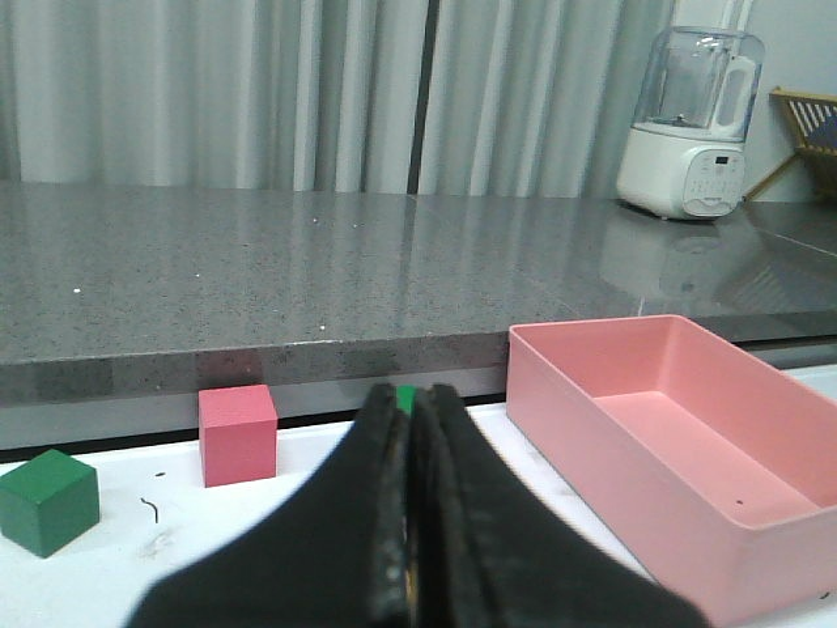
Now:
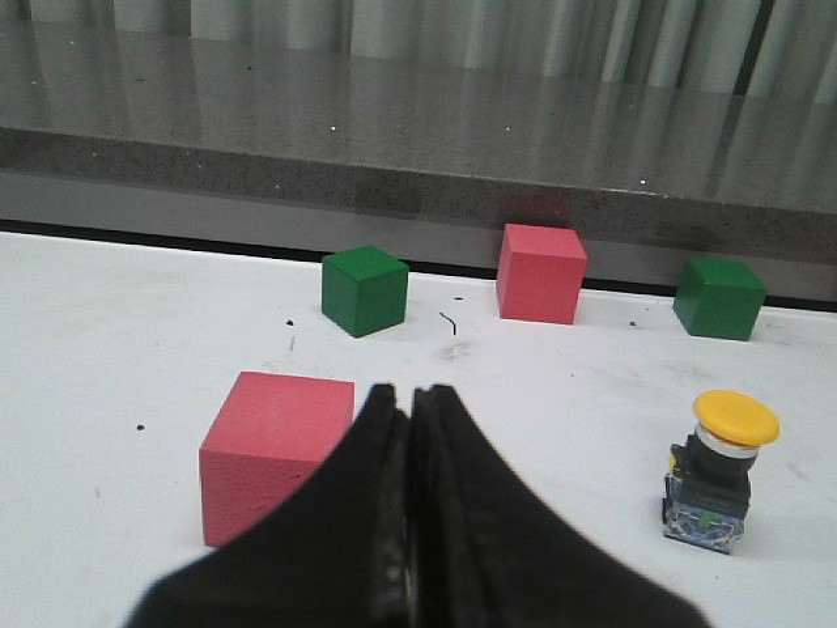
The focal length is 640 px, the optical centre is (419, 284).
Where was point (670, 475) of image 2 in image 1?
out of view
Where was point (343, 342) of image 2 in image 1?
[28, 568]
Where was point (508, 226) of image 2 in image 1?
[201, 394]
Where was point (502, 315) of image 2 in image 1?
[207, 484]
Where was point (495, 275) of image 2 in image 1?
[196, 435]
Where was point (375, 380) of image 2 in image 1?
[70, 608]
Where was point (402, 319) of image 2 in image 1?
[97, 519]
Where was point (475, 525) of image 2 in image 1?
on the gripper
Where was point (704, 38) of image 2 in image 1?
[375, 150]
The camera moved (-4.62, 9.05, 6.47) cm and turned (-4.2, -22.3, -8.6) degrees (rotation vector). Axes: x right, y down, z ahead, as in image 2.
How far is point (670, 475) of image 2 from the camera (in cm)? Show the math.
In image 1: out of view, so can't triangulate
Depth ≈ 33.8 cm
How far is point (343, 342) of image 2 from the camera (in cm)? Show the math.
In image 1: (28, 568)
Lens distortion: small
With the camera's turn undone = (28, 568) rotated by (4.2, 22.3, 8.6) degrees = (294, 444)
Disparity in y = 444 − 342 = 102 px
Pixels from centre = 444 − 284 = 160 px
Depth = (focal length × move down − pixels from centre × move ahead) / disparity = (640 × 9.05 − 160 × 6.47) / 102 = (5792 − 1035.2) / 102 = 4756.8 / 102 = 46.6 cm
